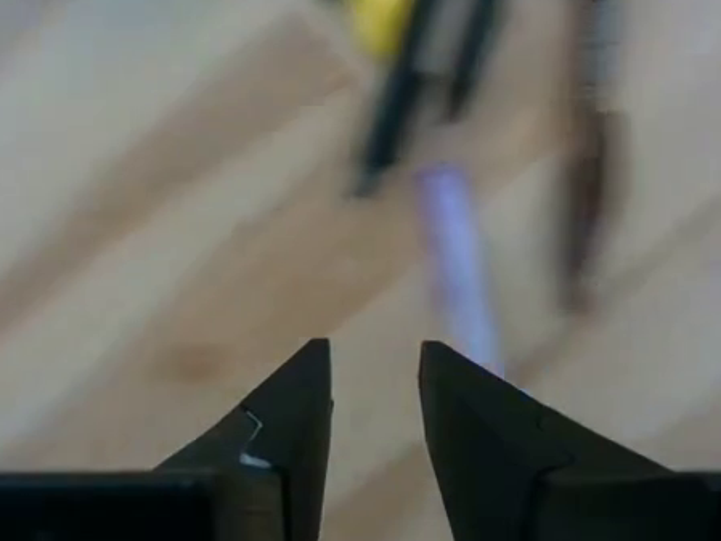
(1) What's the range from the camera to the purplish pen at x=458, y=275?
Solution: 0.181 meters.
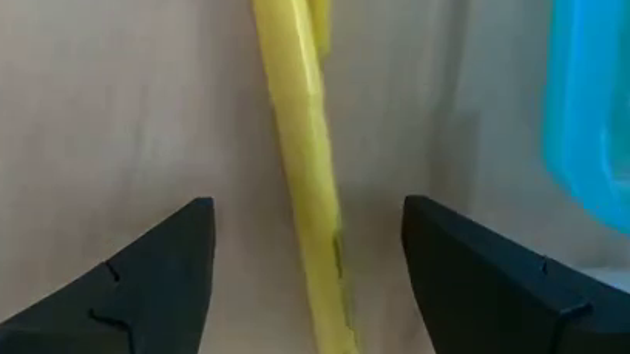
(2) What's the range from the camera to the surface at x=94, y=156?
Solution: 0.103 meters.
